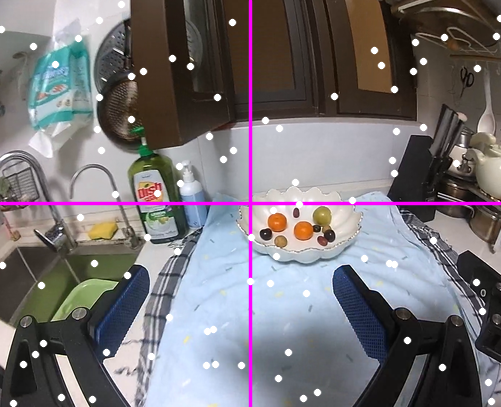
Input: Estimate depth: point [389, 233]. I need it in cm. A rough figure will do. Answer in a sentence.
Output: Relative to the camera, point [389, 233] sits at a depth of 48 centimeters.
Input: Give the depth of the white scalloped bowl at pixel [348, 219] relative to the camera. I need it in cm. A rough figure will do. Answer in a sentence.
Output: The depth of the white scalloped bowl at pixel [348, 219] is 49 centimeters.
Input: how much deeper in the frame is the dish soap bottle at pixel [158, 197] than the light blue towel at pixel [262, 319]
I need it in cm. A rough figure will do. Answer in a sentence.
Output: The additional distance from the camera to the dish soap bottle at pixel [158, 197], beyond the light blue towel at pixel [262, 319], is 16 centimeters.
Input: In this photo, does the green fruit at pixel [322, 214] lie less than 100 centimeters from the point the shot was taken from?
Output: Yes.
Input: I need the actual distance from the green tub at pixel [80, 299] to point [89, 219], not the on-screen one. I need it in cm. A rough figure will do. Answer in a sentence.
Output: The real-world distance between the green tub at pixel [80, 299] and point [89, 219] is approximately 28 centimeters.
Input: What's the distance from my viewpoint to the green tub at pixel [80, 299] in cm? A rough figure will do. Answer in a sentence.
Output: Measured from the camera, the green tub at pixel [80, 299] is 52 centimeters away.
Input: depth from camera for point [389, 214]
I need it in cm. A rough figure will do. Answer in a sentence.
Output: The range from the camera to point [389, 214] is 54 centimeters.
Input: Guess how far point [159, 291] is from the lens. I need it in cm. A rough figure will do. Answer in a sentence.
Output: The distance from the camera to point [159, 291] is 39 centimeters.
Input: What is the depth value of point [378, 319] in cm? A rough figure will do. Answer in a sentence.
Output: The range from the camera to point [378, 319] is 6 centimeters.
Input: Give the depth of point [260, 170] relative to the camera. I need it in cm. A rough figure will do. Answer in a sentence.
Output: Measured from the camera, point [260, 170] is 60 centimeters away.
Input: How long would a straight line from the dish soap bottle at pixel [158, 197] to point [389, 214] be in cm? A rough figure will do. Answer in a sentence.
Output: The estimated distance from point [389, 214] to the dish soap bottle at pixel [158, 197] is 61 centimeters.
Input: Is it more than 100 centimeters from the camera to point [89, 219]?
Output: No.
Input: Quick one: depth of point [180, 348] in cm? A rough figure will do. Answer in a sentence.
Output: From the look of it, point [180, 348] is 27 centimeters from the camera.
